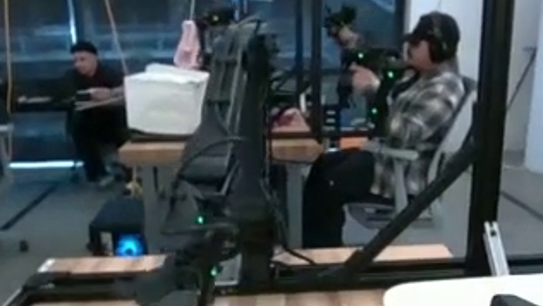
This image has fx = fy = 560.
Going by depth from the camera, is the surface at x=55, y=93 the nearer one relative to the surface at x=207, y=241? No
The surface at x=246, y=251 closer than the surface at x=413, y=141? Yes
Compare the depth of the surface at x=494, y=28 and the surface at x=177, y=122. Which is farther? The surface at x=177, y=122
Roughly how far is the surface at x=494, y=28 from the surface at x=55, y=93 in the actual scene? 4.06 m
